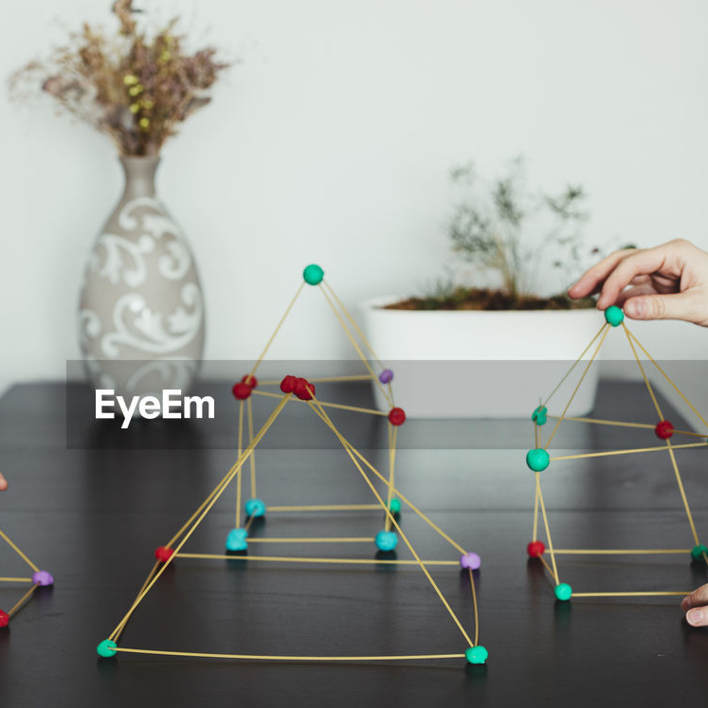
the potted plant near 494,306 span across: 1 ft
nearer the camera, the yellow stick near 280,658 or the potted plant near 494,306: the yellow stick
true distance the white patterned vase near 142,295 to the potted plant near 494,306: 1 ft
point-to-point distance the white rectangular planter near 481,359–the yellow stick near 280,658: 2 ft
